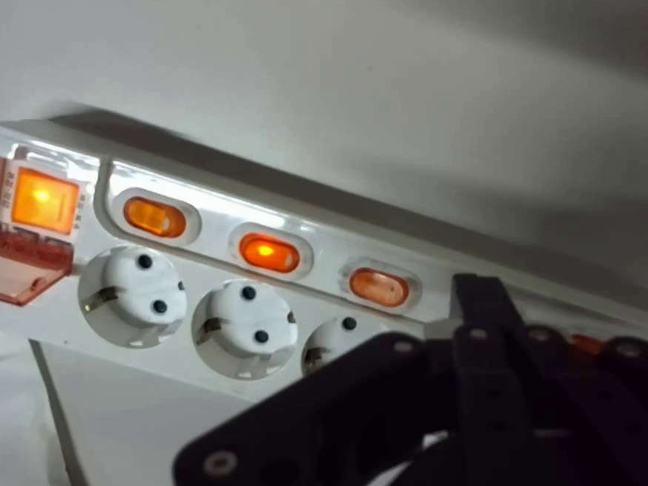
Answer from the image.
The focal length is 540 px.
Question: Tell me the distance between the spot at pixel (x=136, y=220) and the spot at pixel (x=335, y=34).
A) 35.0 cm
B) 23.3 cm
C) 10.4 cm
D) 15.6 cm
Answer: C

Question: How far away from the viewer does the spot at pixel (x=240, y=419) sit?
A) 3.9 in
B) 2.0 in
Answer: A

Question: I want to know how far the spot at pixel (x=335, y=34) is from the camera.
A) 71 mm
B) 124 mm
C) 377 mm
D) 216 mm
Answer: D

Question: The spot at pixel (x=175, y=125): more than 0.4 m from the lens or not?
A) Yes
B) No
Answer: B

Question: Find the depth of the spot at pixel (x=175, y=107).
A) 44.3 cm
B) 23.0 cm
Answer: B

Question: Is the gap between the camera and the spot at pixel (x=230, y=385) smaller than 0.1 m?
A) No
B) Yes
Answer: A

